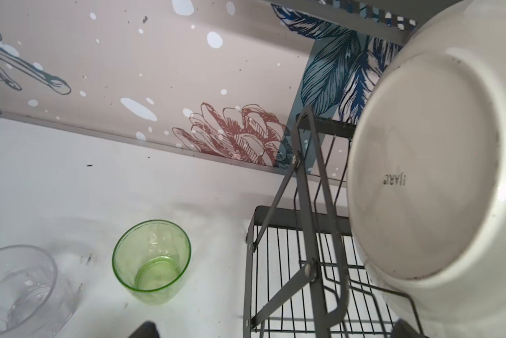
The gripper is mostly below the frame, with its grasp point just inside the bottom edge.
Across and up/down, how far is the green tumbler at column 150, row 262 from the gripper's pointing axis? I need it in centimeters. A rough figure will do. 17 cm left, 18 cm down
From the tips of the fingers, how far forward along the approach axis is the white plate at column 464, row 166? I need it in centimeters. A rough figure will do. 6 cm
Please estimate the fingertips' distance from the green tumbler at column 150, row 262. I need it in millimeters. 338 mm
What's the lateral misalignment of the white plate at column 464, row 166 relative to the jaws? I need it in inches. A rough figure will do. 4 in right
